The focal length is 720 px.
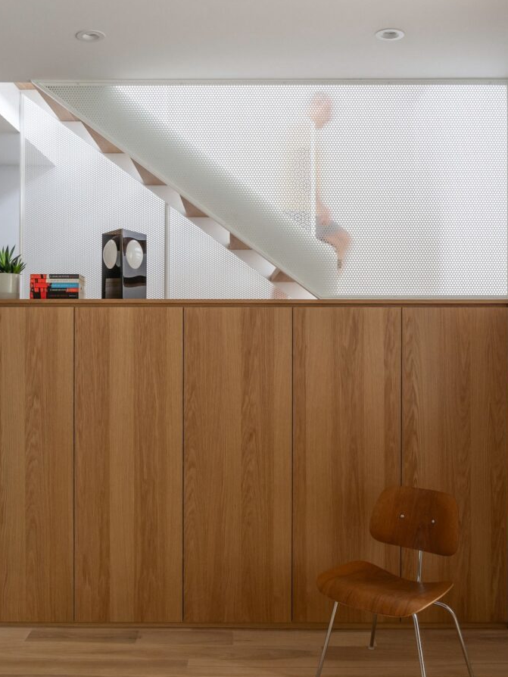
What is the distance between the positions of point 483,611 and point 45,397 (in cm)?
246

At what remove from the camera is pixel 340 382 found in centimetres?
361

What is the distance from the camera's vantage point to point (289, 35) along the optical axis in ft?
10.5

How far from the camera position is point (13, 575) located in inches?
141

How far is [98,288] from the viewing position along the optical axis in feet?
12.6

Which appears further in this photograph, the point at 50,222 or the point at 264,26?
the point at 50,222

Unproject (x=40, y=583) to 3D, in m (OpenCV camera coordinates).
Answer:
(-1.08, 1.24, 3.58)

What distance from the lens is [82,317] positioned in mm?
3616

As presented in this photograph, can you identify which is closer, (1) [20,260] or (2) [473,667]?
(2) [473,667]

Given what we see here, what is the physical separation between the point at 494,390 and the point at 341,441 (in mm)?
814

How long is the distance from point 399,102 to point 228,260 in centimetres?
121

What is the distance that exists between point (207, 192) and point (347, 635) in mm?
2371

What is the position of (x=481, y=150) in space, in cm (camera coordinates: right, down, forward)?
(118, -98, 377)

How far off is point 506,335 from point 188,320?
160 cm

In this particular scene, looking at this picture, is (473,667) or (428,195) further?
(428,195)

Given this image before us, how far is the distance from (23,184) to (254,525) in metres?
2.15

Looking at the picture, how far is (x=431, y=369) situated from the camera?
3.62 meters

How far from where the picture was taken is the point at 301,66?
3.58 m

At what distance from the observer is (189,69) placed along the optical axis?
3615mm

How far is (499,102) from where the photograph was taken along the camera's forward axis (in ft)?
12.4

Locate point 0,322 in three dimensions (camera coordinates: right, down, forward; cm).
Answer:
(-128, -8, 361)
